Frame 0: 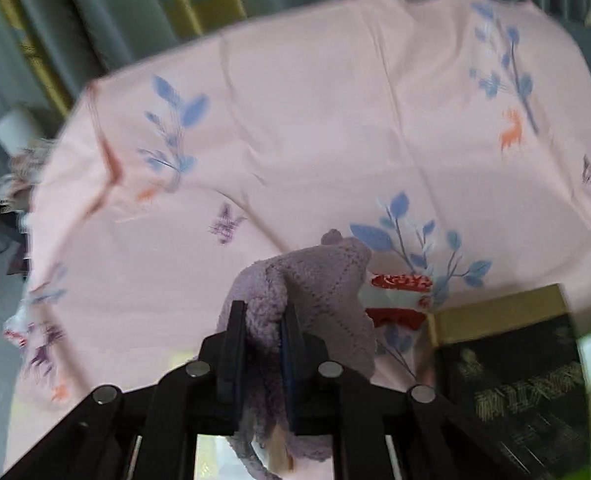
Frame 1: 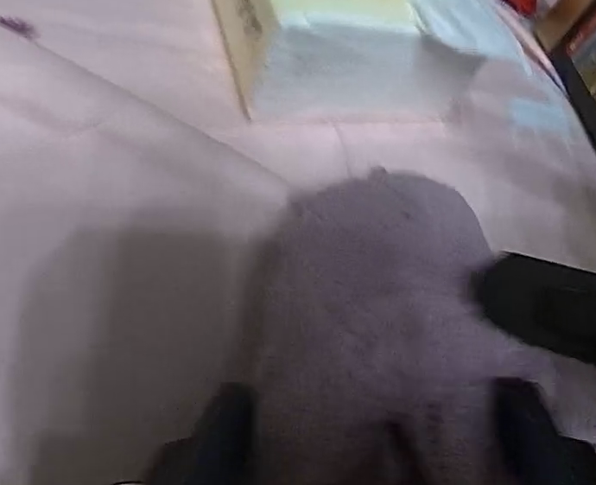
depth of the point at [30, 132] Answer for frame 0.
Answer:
69.2 cm
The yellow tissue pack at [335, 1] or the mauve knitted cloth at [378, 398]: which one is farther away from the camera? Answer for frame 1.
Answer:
the yellow tissue pack
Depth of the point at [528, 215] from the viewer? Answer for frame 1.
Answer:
20.6 cm
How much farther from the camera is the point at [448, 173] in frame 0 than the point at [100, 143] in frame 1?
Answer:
21.1 cm
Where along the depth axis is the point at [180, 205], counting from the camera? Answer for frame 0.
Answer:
43.7 cm
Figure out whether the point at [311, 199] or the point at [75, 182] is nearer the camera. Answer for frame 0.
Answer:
the point at [311, 199]
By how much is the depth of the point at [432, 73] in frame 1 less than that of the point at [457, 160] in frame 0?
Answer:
18.5 cm
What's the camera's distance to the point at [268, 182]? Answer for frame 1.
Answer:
16.7 cm
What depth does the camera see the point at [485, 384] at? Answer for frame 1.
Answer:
10.9 cm
